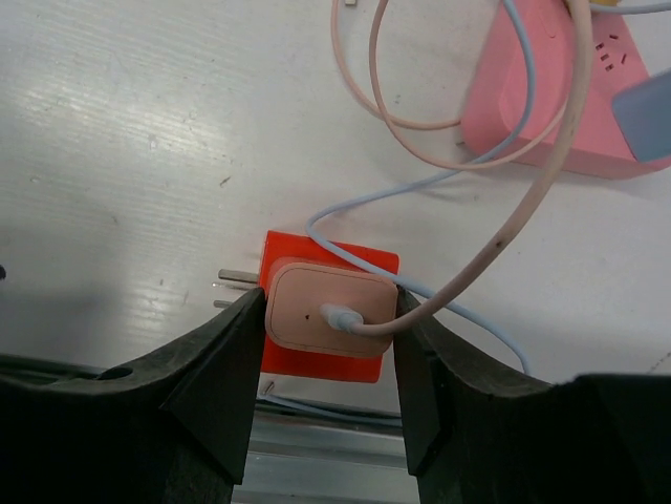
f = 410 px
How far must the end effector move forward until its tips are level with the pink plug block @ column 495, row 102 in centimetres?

10.2 cm more.

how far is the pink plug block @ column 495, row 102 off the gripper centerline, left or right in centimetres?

About 7.8 cm right.

